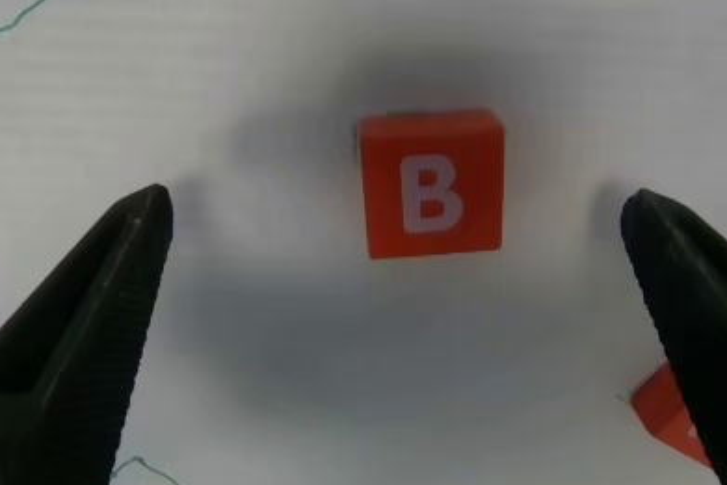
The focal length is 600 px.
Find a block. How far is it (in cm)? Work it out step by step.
Location: (434, 153)
Opposite edges: (362, 188), (503, 179)
Size in pixels = √((503 - 362)² + (188 - 179)²) = 141 px
Actual size ≈ 3.0 cm
Depth = focal length × actual size / size in pixels = 600 × 3.0 / 141 = 12.8 cm
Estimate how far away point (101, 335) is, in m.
0.09
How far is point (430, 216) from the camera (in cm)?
13.0
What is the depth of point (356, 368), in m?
0.17
